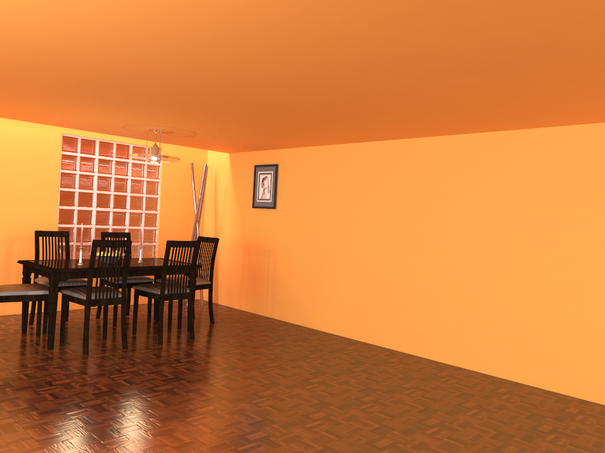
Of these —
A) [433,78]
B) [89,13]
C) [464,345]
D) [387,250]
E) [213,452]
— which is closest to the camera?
[89,13]

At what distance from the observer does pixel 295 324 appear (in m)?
5.07

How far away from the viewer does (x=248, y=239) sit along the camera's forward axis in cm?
562

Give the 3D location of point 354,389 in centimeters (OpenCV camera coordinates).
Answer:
(32, 100, 320)

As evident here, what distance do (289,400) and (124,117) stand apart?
7.97 feet

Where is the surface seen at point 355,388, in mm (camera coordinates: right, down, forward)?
(329, 997, 3220)

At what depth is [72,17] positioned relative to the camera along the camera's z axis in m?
1.92

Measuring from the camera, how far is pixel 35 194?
192 inches

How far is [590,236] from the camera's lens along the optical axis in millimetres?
3243

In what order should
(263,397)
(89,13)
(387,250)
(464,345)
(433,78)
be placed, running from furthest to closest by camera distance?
(387,250), (464,345), (263,397), (433,78), (89,13)

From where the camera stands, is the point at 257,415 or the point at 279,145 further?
the point at 279,145

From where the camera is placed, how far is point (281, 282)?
17.2ft

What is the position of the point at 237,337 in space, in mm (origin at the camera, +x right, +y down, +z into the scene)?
(-546, 931, 4381)

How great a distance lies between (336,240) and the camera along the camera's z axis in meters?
4.73

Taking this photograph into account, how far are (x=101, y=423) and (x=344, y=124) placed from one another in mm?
2425

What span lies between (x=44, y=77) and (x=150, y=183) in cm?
292

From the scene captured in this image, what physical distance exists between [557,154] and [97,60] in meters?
2.80

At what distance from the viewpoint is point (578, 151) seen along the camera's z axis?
10.9ft

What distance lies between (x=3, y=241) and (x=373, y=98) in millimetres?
3673

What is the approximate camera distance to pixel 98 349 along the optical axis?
3784 mm

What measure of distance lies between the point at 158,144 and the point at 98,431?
3.87 m

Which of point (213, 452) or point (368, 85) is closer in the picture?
point (213, 452)

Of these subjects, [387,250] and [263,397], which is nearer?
[263,397]
